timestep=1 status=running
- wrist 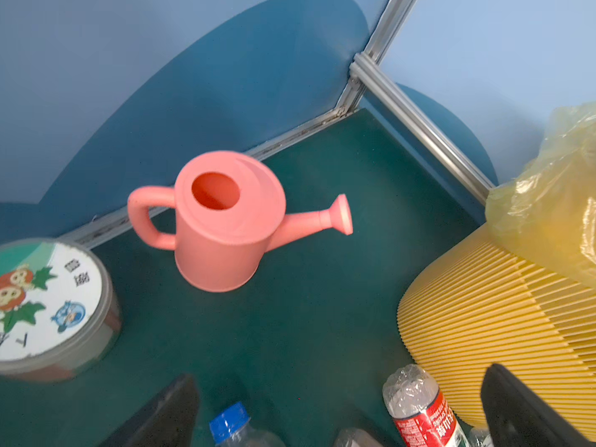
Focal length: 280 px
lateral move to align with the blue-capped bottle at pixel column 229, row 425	8.5 cm to the left
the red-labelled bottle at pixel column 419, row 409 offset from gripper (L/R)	8.9 cm to the right
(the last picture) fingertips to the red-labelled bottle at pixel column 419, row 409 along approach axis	11.5 cm
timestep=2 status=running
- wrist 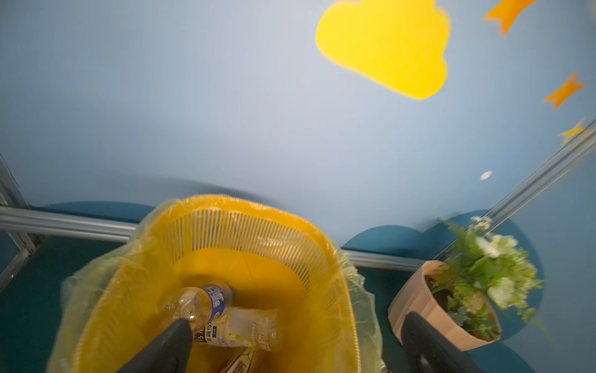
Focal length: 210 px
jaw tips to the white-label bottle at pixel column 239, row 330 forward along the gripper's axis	14.9 cm
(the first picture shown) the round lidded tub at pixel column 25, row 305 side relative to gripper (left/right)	Left
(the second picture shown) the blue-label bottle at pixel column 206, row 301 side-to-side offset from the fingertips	11.9 cm to the left
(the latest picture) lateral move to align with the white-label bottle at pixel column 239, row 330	7.9 cm to the left
